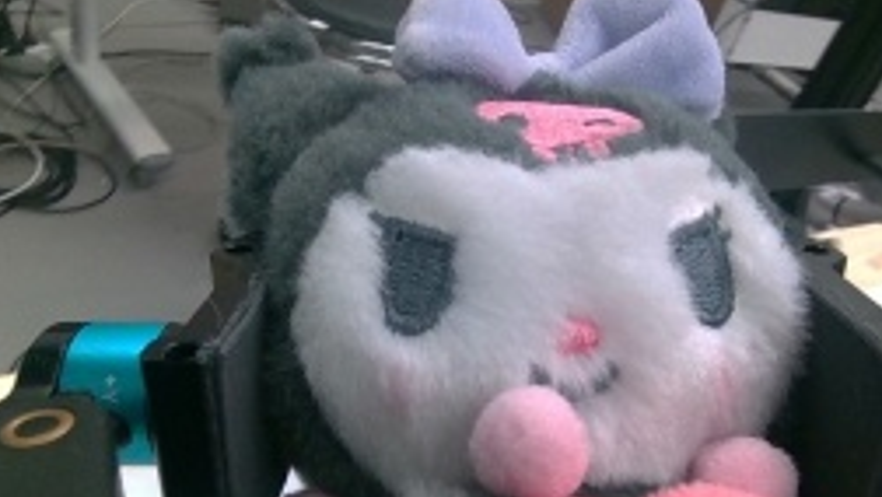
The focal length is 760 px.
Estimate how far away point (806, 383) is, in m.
0.088
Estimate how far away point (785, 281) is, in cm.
8.9
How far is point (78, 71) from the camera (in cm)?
153.4
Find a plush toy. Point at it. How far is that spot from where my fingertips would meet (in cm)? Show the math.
Where the fingertips would meet: at (516, 327), depth ~ 11.4 cm
Plush toy: at (537, 299), depth ~ 8.2 cm
Ahead = object depth - fingertip depth = 8.2 - 11.4 = -3.2 cm
Right of the fingertips ~ 0.0 cm
Down from the fingertips ~ -0.5 cm
Straight-line distance = sqrt(ahead**2 + right**2 + down**2) = sqrt((-3.2)**2 + 0.0**2 + (-0.5)**2) = 3.2 cm
